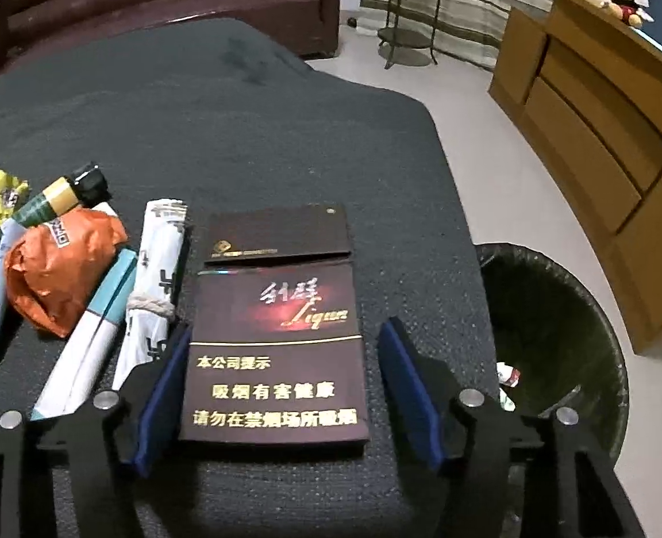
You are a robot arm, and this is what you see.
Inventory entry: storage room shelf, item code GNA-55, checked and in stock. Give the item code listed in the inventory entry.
The item code listed is GNA-55.
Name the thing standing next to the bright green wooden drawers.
The drawers are brown, not green; a black bin stands nearby.
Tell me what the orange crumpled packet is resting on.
The orange crumpled packet is on the dark cloth-covered surface.
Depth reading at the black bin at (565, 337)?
28.9 cm.
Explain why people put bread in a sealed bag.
A sealed bag keeps bread from drying out and going stale quickly.
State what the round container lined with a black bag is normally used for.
Holding rubbish
